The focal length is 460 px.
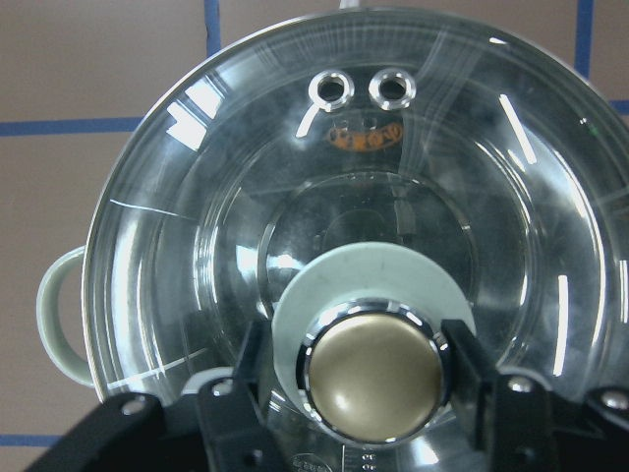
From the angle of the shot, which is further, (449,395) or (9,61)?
(9,61)

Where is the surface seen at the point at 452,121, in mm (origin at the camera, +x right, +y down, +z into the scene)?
(52, -45, 184)

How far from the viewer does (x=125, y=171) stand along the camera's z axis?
7.05 inches

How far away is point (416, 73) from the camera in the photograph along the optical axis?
0.578ft

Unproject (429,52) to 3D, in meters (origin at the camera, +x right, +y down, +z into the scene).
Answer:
(0.040, -0.068, 0.172)

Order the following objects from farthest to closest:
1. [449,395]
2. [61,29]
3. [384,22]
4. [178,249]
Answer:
[61,29] → [178,249] → [384,22] → [449,395]

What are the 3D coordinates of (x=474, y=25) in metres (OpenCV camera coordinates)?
(0.055, -0.077, 0.168)

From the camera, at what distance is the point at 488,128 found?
0.598 feet

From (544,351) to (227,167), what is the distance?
154 millimetres

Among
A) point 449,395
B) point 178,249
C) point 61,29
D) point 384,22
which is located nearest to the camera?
point 449,395

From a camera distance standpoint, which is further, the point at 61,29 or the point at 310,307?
the point at 61,29

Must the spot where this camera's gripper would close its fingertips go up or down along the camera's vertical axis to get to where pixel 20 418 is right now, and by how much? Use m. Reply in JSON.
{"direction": "down", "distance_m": 0.106}

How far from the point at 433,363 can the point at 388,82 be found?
0.11 m

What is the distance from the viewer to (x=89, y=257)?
0.603 feet

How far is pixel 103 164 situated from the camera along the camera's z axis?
1.075 ft

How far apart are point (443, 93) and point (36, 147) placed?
0.966 ft

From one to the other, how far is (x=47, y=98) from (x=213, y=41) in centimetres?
12.6

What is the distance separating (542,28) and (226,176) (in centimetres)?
23.4

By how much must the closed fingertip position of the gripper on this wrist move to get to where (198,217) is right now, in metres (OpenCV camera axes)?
(-0.064, -0.046, 0.036)

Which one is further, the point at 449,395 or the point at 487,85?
the point at 487,85

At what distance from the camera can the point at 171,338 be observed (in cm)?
19.8

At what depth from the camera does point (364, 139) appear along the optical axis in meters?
0.19

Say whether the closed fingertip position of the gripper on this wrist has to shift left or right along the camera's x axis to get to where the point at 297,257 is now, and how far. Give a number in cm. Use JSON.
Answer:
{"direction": "left", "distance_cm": 2.3}

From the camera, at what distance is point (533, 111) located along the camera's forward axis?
17.5cm

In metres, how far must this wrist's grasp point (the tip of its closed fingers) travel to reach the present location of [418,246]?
0.06

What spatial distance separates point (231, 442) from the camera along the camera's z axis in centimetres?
8.3

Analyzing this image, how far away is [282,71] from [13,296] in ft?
0.98
